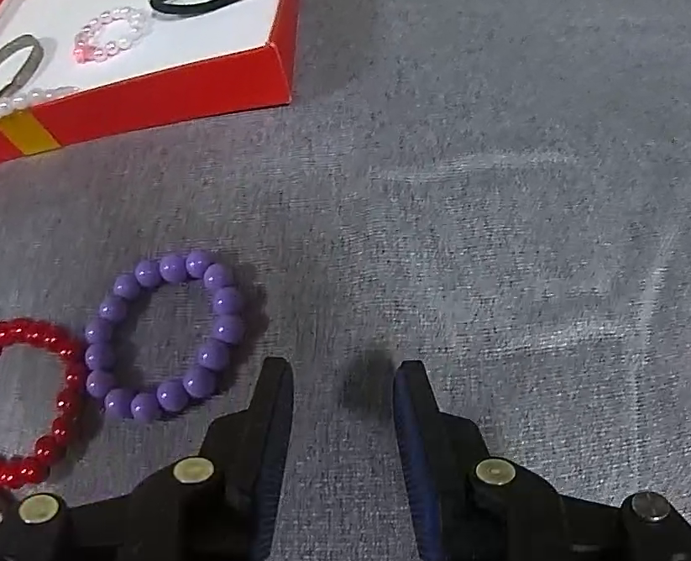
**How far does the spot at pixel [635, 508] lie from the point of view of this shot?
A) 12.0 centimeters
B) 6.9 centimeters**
B

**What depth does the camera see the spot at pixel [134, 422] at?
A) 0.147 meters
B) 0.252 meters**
A

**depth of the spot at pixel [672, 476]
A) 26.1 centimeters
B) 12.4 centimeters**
B

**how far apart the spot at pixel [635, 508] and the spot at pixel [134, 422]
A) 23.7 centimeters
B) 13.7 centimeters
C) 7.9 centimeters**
B

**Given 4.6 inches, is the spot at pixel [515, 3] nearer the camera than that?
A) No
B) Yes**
A

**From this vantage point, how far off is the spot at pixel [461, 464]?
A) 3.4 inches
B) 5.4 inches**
A

